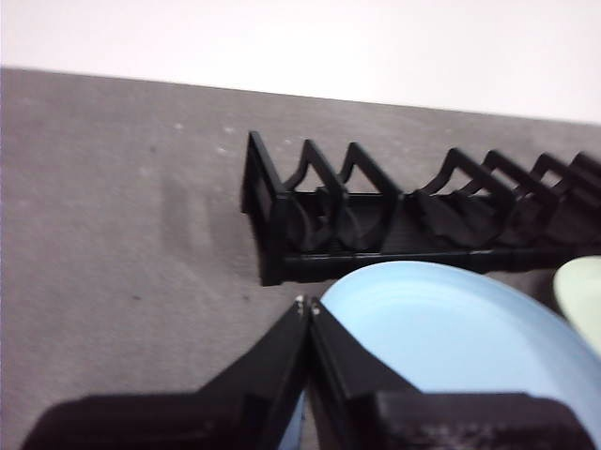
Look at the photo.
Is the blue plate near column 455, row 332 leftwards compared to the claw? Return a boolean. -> false
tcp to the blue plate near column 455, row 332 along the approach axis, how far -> 15.7 centimeters
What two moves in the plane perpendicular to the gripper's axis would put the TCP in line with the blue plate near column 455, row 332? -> 11.1 centimeters to the right and 11.5 centimeters down
